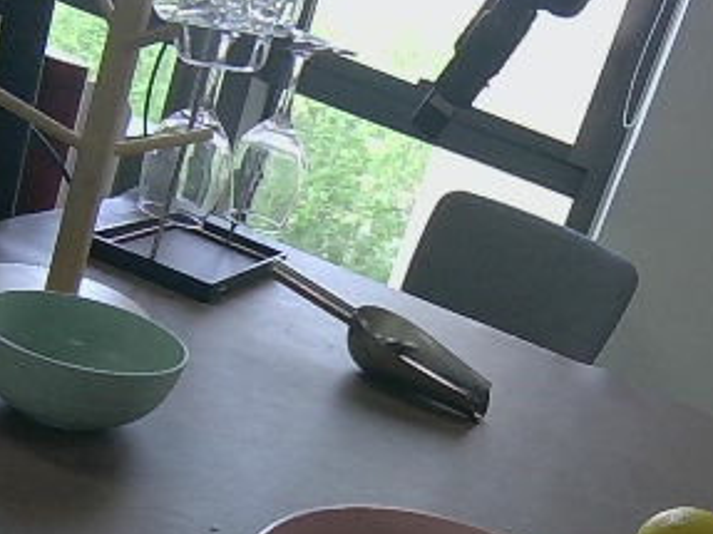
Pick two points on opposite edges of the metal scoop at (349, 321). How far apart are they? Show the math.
Physical span ~ 23.7 cm
Edge pixels: (272, 270), (485, 412)
Apparent span = sqrt((485 - 272)**2 + (412 - 270)**2) = 256 px
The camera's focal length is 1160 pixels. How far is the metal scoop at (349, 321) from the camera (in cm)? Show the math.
Depth = focal length * physical span / apparent span = 1160 * 23.7 / 256 = 107.4 cm
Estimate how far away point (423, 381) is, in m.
1.017
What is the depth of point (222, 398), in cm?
87.4
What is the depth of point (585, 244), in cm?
222.3
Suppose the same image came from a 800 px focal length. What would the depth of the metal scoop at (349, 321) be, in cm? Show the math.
Depth = focal length * physical span / apparent span = 800 * 23.7 / 256 = 74.1 cm
